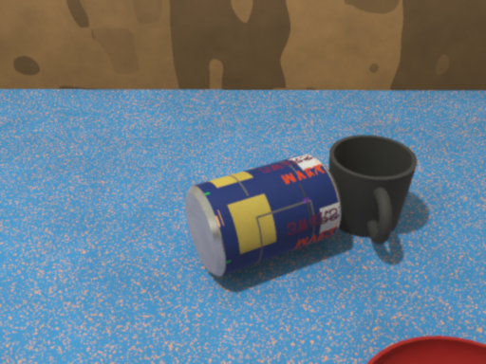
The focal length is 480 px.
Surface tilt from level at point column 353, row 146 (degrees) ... 86 deg
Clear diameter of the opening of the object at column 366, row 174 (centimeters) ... 6.6 cm
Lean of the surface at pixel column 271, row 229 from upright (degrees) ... 19 deg
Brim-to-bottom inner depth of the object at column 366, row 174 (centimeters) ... 6.1 cm
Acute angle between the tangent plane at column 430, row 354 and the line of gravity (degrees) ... 33 deg
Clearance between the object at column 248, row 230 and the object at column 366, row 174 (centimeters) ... 1.2 cm
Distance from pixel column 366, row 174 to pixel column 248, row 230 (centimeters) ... 16.3 cm
